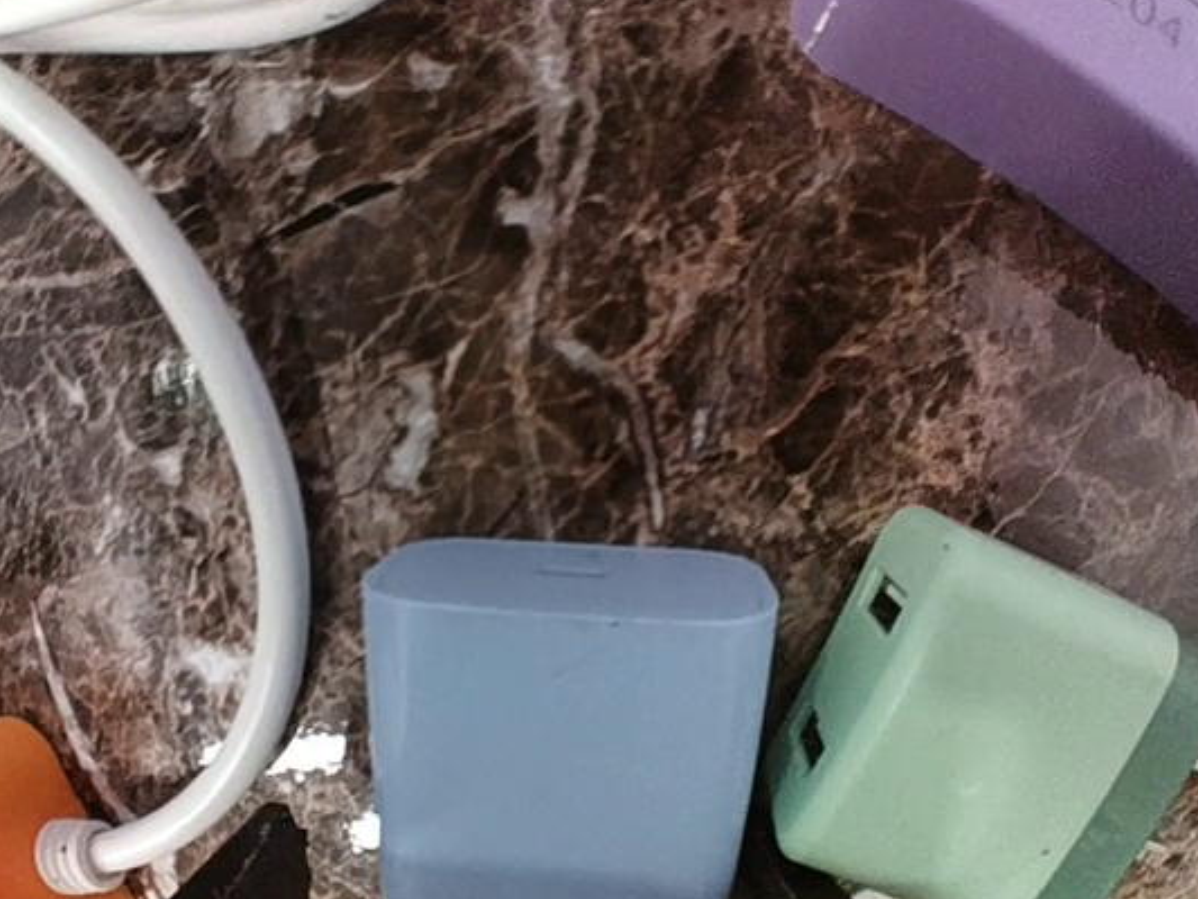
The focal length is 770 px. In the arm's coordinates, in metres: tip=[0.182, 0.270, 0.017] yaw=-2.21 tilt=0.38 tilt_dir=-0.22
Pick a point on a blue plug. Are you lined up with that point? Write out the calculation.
Blue plug: at (567, 749)
Where the gripper would land: (513, 848)
Gap right in the picture ≈ 0.008 m
Gap up in the picture ≈ 0.026 m
Picture right, in the arm's axes = (cos(yaw), sin(yaw)) = (cos(-2.21), sin(-2.21)) = (-0.597, -0.803)
Picture up, in the arm's axes = (-sin(yaw), cos(yaw)) = (0.803, -0.597)
Move = gap right × picture right + gap up × picture up = 0.008 × (-0.597, -0.803) + 0.026 × (0.803, -0.597) = (0.016, -0.022) m
Target = tip + move = (0.182, 0.270) + (0.016, -0.022) = (0.198, 0.248) m
Length of the move = √(0.016² + (-0.022)²) = 0.027 m
Lined up (within 0.02 m)? 0.027 ≥ 0.02, so no
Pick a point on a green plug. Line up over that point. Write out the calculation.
Green plug: at (983, 727)
Where the gripper would land: (513, 848)
Gap right in the picture ≈ 0.051 m
Gap up in the picture ≈ 0.028 m
Picture right, in the arm's axes = (cos(yaw), sin(yaw)) = (cos(-2.21), sin(-2.21)) = (-0.597, -0.803)
Picture up, in the arm's axes = (-sin(yaw), cos(yaw)) = (0.803, -0.597)
Move = gap right × picture right + gap up × picture up = 0.051 × (-0.597, -0.803) + 0.028 × (0.803, -0.597) = (-0.008, -0.058) m
Target = tip + move = (0.182, 0.270) + (-0.008, -0.058) = (0.174, 0.212) m
Length of the move = √((-0.008)² + (-0.058)²) = 0.059 m
Lined up before moving (within 0.02 m)? 0.059 ≥ 0.02, so no
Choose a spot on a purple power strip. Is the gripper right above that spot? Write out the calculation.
Purple power strip: at (1073, 73)
Where the gripper would land: (513, 848)
Gap right in the picture ≈ 0.056 m
Gap up in the picture ≈ 0.090 m
Picture right, in the arm's axes = (cos(yaw), sin(yaw)) = (cos(-2.21), sin(-2.21)) = (-0.597, -0.803)
Picture up, in the arm's axes = (-sin(yaw), cos(yaw)) = (0.803, -0.597)
Move = gap right × picture right + gap up × picture up = 0.056 × (-0.597, -0.803) + 0.090 × (0.803, -0.597) = (0.039, -0.099) m
Target = tip + move = (0.182, 0.270) + (0.039, -0.099) = (0.221, 0.171) m
Length of the move = √(0.039² + (-0.099)²) = 0.106 m
Lined up (within 0.02 m)? 0.106 ≥ 0.02, so no
